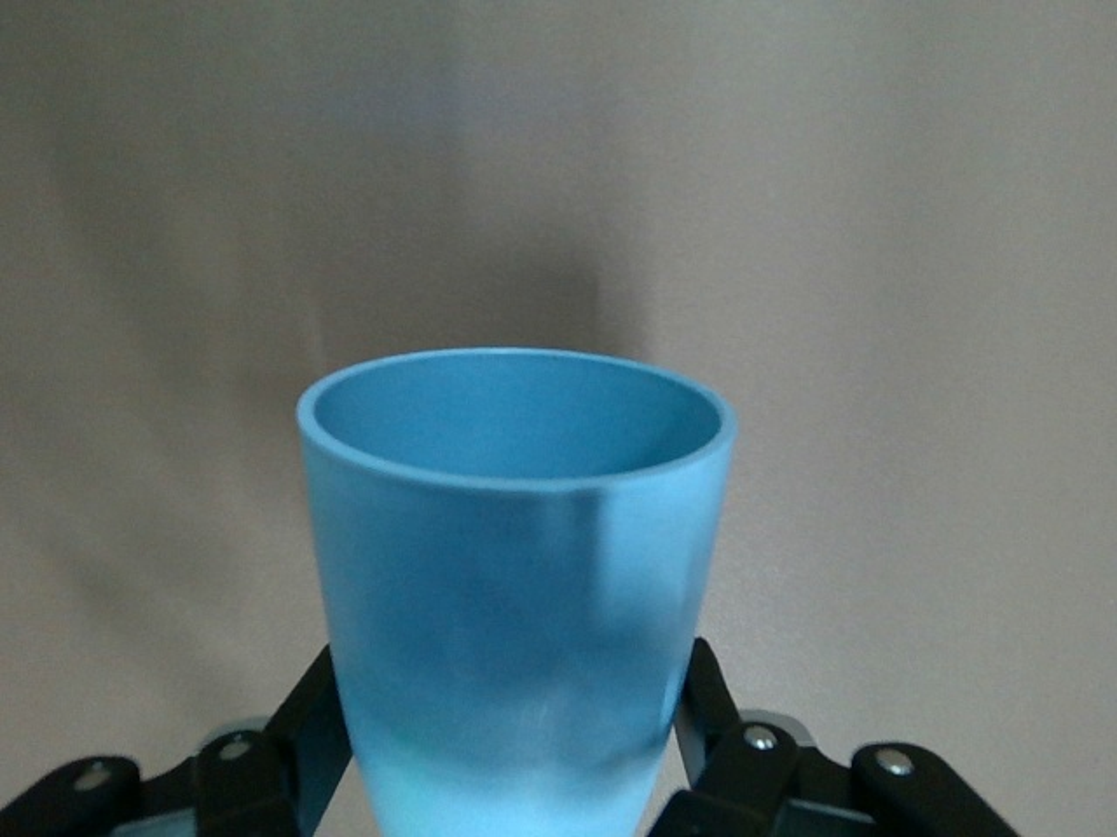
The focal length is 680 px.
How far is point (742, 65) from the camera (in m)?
0.181
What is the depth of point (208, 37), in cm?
17.1
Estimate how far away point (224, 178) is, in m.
0.177
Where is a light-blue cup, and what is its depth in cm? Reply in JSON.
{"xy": [517, 501], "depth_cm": 9.6}
